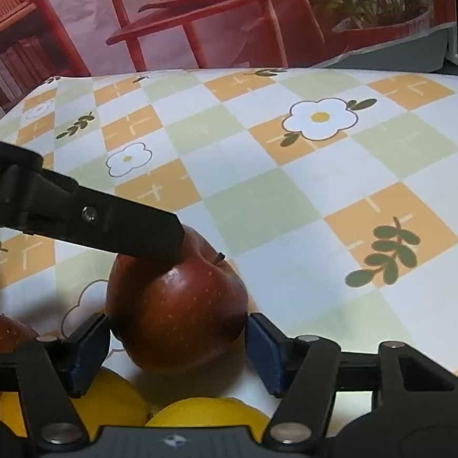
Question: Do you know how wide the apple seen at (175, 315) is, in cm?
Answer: approx. 4.9 centimetres

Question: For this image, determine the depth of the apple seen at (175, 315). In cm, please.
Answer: approx. 12.3 centimetres

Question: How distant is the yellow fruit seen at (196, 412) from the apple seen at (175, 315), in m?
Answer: approx. 0.032 metres

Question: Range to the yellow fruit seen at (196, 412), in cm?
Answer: approx. 11.1 centimetres

